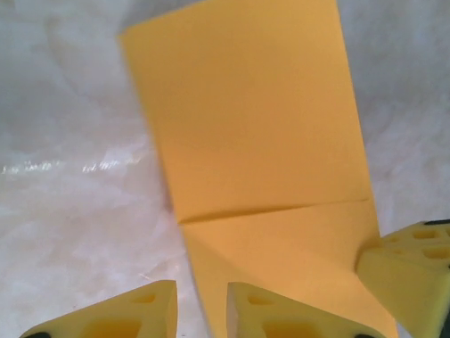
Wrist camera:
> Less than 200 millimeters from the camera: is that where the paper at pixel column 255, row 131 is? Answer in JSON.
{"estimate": true}
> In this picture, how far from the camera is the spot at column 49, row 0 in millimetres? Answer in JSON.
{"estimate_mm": 147}
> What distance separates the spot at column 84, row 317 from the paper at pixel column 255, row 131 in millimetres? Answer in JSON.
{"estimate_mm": 109}
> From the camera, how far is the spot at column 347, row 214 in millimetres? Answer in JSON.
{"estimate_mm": 157}
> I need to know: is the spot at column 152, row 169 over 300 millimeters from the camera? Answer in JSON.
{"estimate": false}
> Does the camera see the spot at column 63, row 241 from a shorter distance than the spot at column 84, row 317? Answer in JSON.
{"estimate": false}
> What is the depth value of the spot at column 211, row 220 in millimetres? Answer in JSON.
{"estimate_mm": 176}
